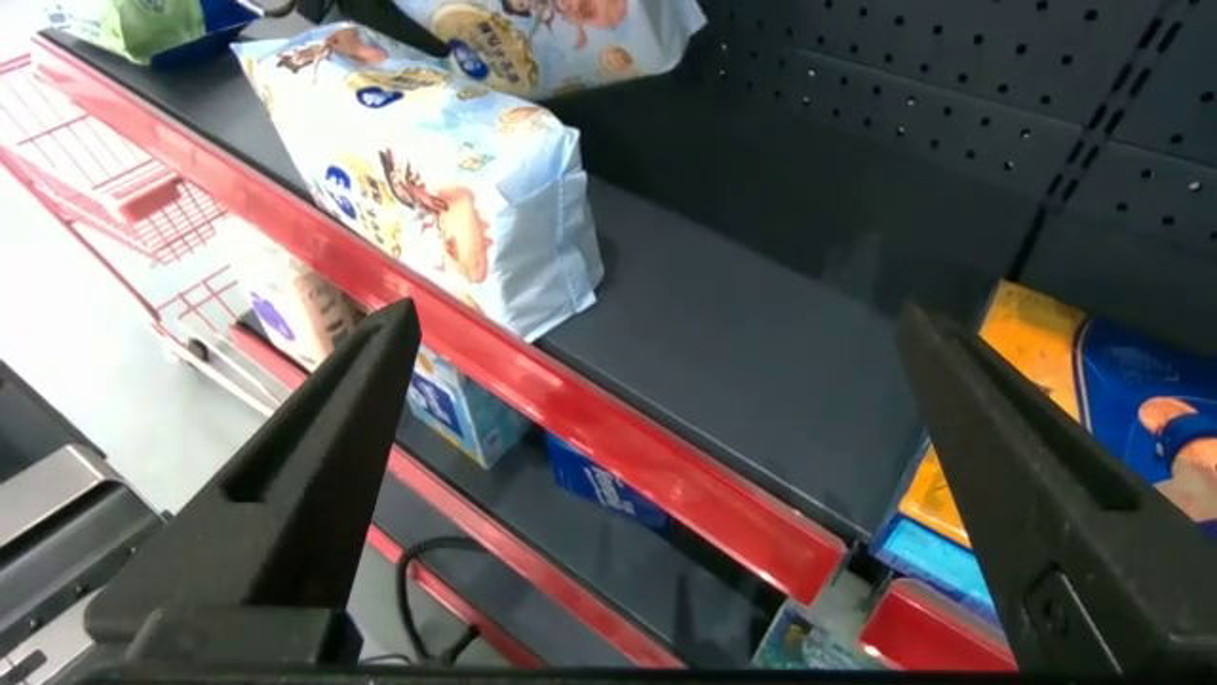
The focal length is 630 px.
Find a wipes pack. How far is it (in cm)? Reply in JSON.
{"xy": [438, 162], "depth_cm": 28.5}
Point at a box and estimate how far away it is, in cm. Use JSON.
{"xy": [459, 408], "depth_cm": 66.5}
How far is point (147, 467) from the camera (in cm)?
130.0
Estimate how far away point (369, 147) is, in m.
0.311
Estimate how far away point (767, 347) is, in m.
0.342
